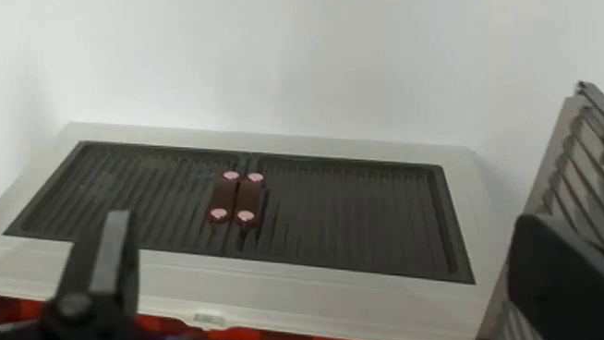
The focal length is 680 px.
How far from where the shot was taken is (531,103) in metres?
0.754

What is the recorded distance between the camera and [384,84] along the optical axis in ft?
2.476

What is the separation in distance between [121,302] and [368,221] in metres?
0.520

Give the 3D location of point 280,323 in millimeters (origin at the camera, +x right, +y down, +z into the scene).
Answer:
(-16, 111, 492)

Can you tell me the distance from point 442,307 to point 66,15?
51.0cm

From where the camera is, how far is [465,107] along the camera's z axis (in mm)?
762

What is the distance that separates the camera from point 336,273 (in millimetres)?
545

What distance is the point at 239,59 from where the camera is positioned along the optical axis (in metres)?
0.752

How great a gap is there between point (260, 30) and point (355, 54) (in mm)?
104

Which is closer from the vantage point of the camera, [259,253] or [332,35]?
[259,253]

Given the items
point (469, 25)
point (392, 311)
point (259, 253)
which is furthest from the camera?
point (469, 25)

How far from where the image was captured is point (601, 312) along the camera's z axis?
139mm

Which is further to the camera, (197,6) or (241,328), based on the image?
(197,6)

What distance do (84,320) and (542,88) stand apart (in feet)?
2.314

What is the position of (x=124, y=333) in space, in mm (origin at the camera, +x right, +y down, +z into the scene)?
(-28, 26, 106)

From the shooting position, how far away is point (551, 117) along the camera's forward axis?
761mm

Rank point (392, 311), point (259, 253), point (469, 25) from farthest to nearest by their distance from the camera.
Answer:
1. point (469, 25)
2. point (259, 253)
3. point (392, 311)

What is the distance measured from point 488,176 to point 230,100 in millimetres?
299

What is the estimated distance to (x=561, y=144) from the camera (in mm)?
427

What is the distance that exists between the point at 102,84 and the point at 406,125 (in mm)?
352

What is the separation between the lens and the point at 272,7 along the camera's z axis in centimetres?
72.2

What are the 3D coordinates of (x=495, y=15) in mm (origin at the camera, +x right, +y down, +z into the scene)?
(189, -155, 713)

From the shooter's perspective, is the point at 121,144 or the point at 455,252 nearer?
the point at 455,252
